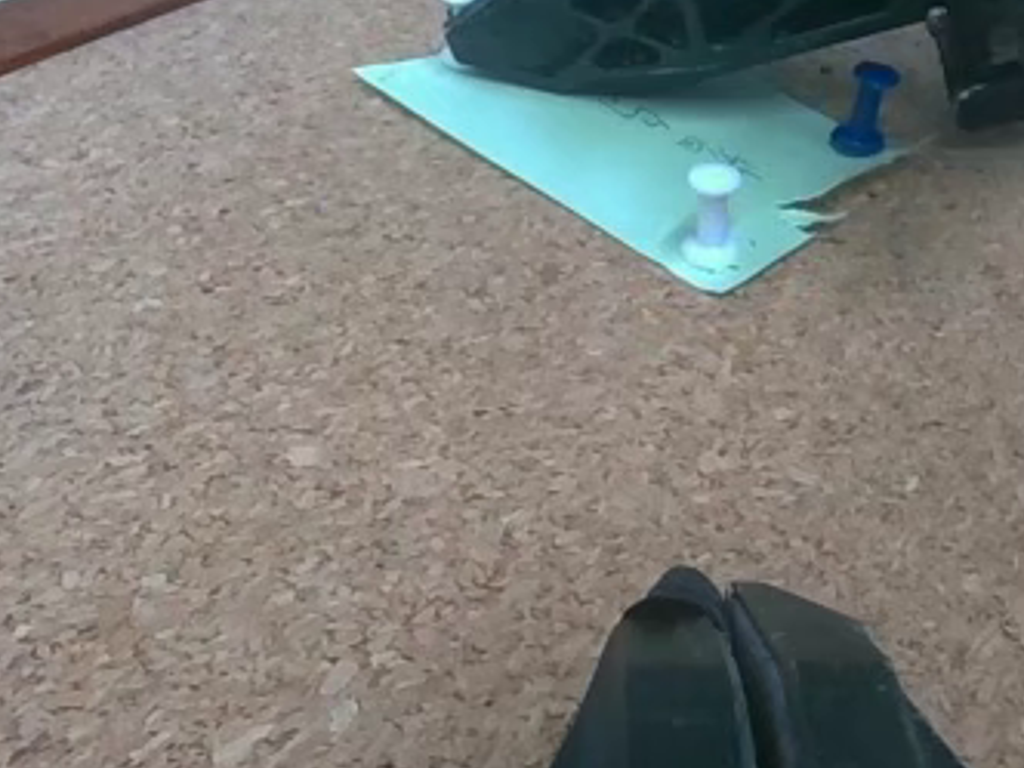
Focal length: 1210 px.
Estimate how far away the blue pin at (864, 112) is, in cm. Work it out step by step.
Real size ≈ 1.3 cm
Edge pixels: (856, 155), (873, 64)
Size in the image = √((873 − 856)² + (155 − 64)²) = 93 px
Distance = focal length × real size / size in the image = 1210 × 1.3 / 93 = 16.9 cm
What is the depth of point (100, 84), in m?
0.181
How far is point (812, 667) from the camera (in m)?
0.082
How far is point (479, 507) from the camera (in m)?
0.124
